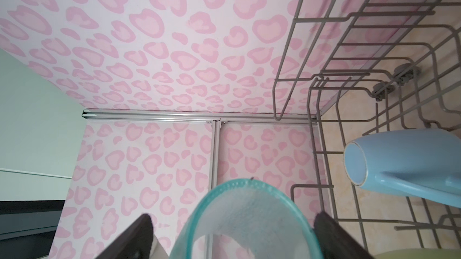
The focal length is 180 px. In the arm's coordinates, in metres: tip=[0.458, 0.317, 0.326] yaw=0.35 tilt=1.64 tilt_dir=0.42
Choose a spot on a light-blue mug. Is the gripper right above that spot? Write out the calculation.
Light-blue mug: at (413, 162)
Going straight down, the gripper lands at: (229, 224)
Error right in the picture ≈ 0.115 m
Error up in the picture ≈ 0.054 m
Picture right, in the arm's axes = (cos(yaw), sin(yaw)) = (cos(0.35), sin(0.35)) = (0.939, 0.343)
Picture up, in the arm's axes = (-sin(yaw), cos(yaw)) = (-0.343, 0.939)
Move = error right · picture right + error up · picture up = 0.115 · (0.939, 0.343) + 0.054 · (-0.343, 0.939) = (0.089, 0.090) m
Target = tip + move = (0.458, 0.317) + (0.089, 0.090) = (0.547, 0.407) m
Length of the move = √(0.089² + 0.090²) = 0.127 m
Lined up (within 0.02 m)? 0.127 ≥ 0.02, so no
